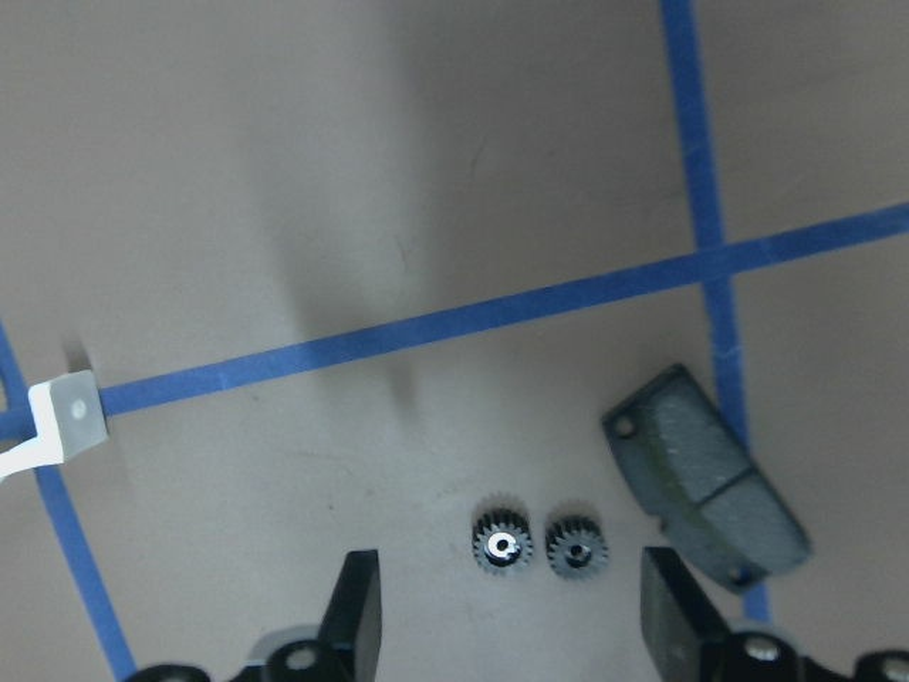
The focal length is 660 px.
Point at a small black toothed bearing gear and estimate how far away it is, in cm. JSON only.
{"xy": [503, 546], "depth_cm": 23.9}
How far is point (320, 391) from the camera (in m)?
0.23
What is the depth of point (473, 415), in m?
0.23
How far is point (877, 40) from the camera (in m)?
0.20
